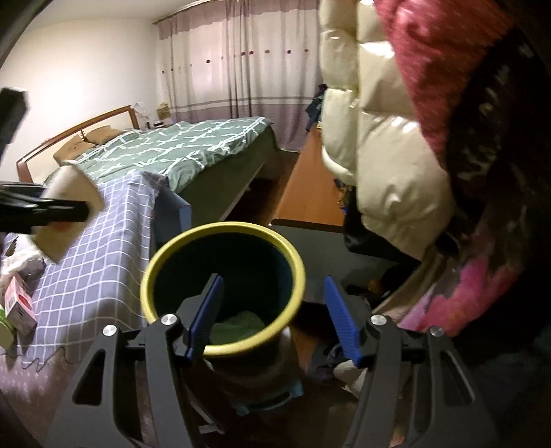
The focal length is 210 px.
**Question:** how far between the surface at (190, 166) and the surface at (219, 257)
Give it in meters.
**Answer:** 0.711 meters

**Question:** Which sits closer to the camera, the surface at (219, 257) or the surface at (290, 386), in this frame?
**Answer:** the surface at (219, 257)

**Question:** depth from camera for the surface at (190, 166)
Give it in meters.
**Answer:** 0.927 meters

